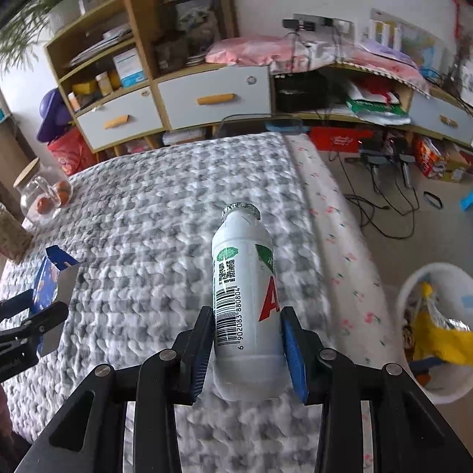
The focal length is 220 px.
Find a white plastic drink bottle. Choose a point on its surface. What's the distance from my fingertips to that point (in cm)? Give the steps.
Where the fingertips would meet: pixel (249, 317), depth ≈ 12.9 cm
White plastic drink bottle: pixel (249, 363), depth ≈ 9.4 cm
Forward = object depth - fingertip depth = 9.4 - 12.9 = -3.5 cm
Right of the fingertips ≈ 0.0 cm
Down from the fingertips ≈ 1.2 cm
Distance = √(forward² + right² + down²) = √((-3.5)² + 0.0² + 1.2²) = 3.7 cm
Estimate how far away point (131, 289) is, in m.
0.247
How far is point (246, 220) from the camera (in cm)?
13.1
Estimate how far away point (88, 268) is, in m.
0.269
